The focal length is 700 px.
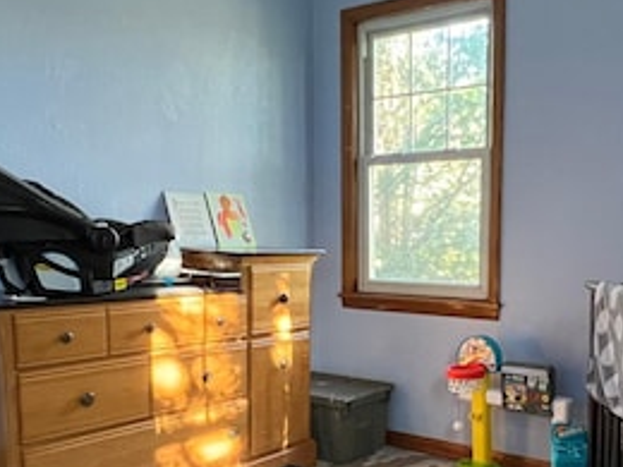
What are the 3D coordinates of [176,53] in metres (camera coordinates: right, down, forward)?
(-0.53, -0.74, 3.24)

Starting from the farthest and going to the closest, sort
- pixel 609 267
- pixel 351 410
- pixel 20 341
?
pixel 351 410 → pixel 609 267 → pixel 20 341

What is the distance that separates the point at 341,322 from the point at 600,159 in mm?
1559

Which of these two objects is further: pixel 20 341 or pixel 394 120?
pixel 394 120

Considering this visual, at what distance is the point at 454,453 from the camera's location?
3.13m

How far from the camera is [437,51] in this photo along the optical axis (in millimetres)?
3312

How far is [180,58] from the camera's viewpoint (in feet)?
10.7

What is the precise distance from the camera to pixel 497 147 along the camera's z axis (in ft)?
9.84

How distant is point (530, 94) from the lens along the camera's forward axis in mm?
2906

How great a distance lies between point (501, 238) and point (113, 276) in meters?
1.56

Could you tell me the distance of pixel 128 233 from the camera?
8.41ft

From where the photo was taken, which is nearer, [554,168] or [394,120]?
[554,168]

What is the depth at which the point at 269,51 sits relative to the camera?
11.8ft

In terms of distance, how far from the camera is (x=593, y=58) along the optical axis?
272cm

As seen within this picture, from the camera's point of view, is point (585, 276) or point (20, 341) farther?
point (585, 276)

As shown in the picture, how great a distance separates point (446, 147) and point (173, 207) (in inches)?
48.5

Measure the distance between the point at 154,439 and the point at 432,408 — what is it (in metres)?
1.31

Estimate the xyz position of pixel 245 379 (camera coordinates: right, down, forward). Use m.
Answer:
(-0.24, 0.59, 2.85)

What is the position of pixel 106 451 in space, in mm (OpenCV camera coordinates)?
(-655, 732, 2424)

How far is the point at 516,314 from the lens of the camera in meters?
2.95

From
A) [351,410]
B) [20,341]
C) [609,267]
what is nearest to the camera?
[20,341]

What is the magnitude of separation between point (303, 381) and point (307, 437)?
0.85ft

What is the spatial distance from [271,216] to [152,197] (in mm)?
644
